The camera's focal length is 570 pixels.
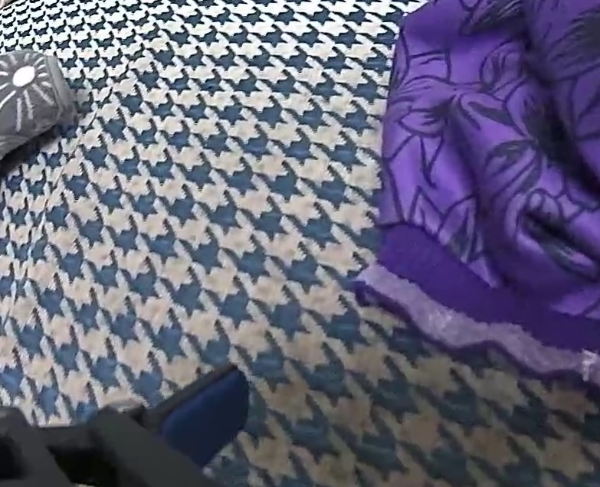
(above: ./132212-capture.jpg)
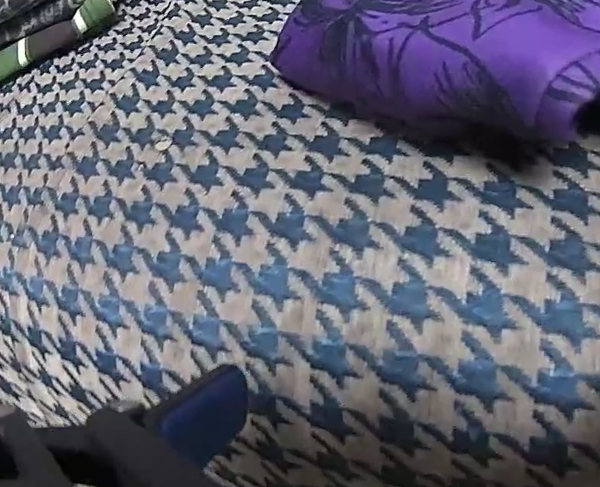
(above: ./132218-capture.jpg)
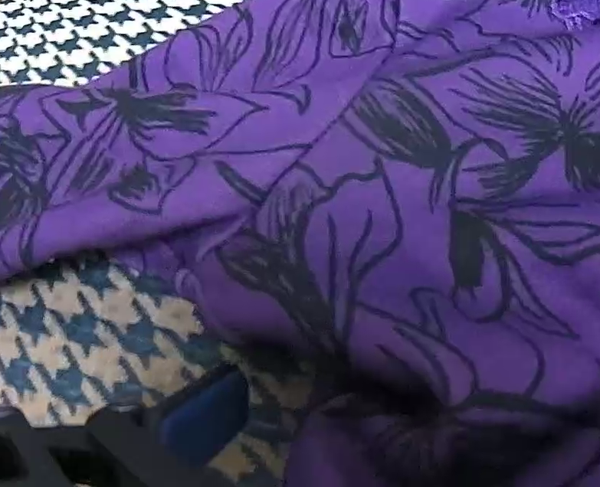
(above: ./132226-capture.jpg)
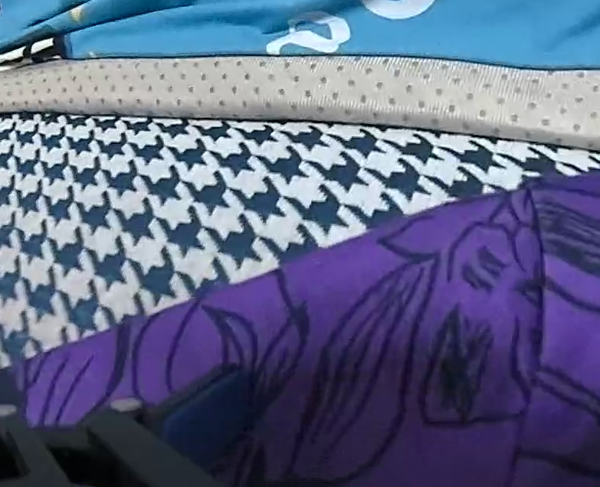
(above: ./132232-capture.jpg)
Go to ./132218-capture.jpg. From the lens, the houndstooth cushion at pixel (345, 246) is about 20 cm away.
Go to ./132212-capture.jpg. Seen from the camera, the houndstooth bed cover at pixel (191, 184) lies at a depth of 29 cm.
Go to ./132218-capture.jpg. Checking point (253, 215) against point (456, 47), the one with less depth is point (456, 47).
